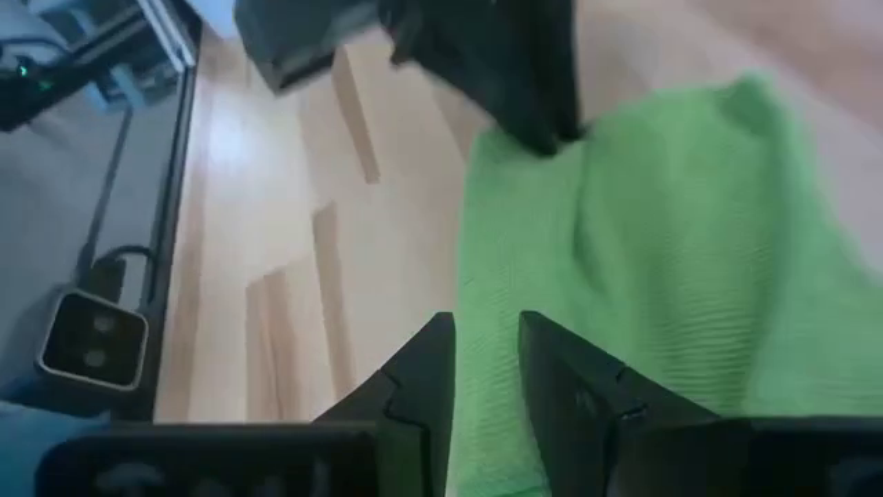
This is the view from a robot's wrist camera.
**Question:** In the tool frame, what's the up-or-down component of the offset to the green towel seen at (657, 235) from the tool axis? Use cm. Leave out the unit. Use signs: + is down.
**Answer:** -0.3

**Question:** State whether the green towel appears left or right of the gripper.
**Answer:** right

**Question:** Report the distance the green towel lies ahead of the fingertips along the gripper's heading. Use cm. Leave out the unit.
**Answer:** 6.0

